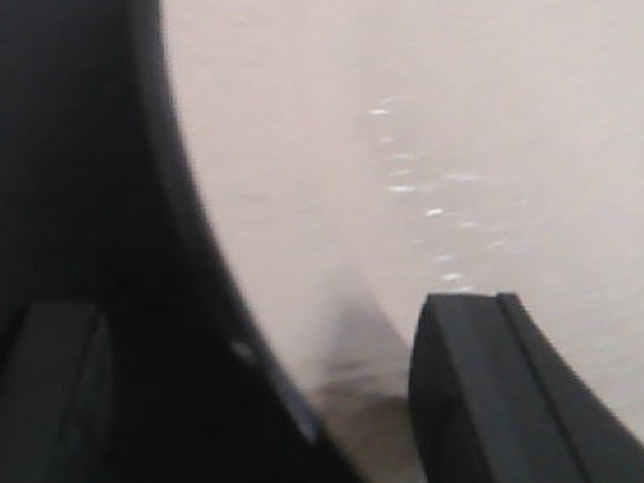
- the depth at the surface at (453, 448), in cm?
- Depth: 9.2 centimetres.
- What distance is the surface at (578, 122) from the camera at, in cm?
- I'd say 19.3 centimetres.
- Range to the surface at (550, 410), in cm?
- The camera is 8.7 centimetres from the surface at (550, 410).
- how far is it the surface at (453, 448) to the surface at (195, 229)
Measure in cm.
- They're about 4.3 centimetres apart.
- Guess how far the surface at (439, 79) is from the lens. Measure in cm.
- Estimated at 17.5 centimetres.
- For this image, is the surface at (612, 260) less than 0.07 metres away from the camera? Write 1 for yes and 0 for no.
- 0
